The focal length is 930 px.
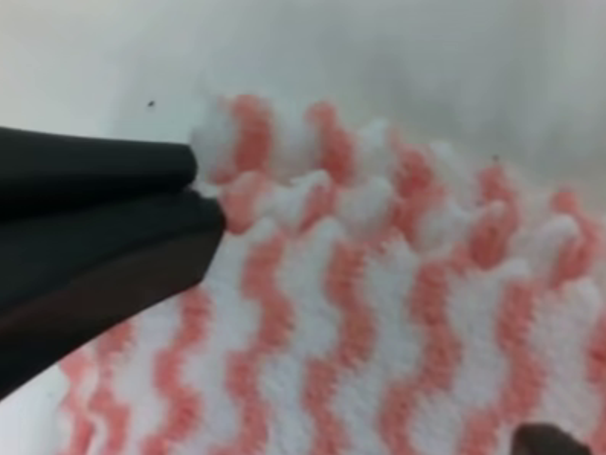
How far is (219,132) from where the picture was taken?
17.2 cm

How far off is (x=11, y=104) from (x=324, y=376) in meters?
0.096

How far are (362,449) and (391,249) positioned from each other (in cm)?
3.3

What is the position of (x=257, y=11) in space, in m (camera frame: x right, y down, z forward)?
(-0.009, -0.041, 0.181)

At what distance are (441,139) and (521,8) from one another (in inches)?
0.99

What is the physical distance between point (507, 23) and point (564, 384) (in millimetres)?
63

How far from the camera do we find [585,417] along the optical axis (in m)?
0.141

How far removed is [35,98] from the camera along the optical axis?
0.648ft

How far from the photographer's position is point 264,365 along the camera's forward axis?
154 mm

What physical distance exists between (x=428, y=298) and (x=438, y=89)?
0.135 feet

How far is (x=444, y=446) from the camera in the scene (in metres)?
0.146

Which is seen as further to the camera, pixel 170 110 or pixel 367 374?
pixel 170 110

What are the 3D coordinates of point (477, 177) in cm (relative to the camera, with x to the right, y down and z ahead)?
(2.9, -0.8, 15.9)

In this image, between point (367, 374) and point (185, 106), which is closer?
point (367, 374)

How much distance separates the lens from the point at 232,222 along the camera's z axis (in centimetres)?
15.5

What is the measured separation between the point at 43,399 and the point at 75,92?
0.066 meters

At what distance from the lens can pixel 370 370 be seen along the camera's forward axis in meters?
0.150

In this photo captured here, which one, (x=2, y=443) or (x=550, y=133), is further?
(x=2, y=443)

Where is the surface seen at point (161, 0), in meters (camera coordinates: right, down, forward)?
(-0.028, -0.045, 0.188)

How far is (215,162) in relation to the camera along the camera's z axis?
169 millimetres

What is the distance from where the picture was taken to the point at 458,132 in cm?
16.7
